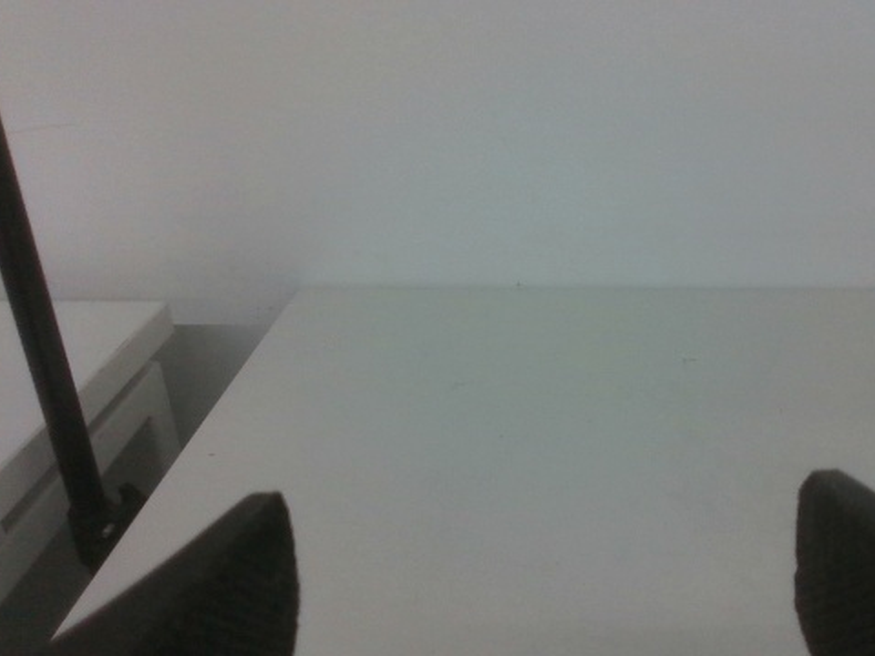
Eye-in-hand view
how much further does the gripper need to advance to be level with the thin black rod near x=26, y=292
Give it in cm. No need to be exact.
30cm

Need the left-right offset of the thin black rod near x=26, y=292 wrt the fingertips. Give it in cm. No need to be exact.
left: 25cm

